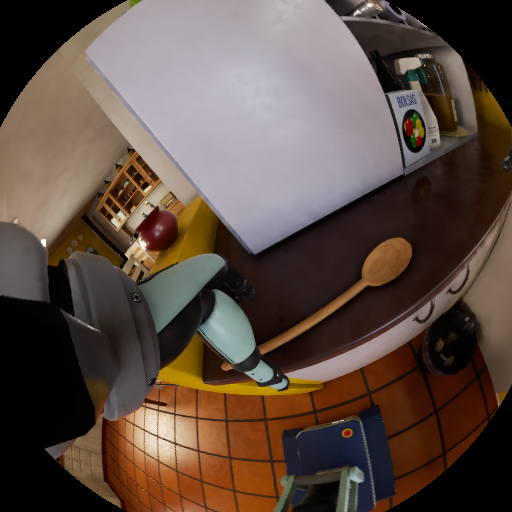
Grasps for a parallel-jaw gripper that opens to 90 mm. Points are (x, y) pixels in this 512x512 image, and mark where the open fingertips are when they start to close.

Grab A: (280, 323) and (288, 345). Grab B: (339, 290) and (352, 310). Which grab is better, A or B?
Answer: B

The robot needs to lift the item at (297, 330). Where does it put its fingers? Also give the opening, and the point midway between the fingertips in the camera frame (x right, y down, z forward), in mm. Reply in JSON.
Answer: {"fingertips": [[337, 291], [351, 311]], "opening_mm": 33, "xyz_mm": [104, 53, 180]}

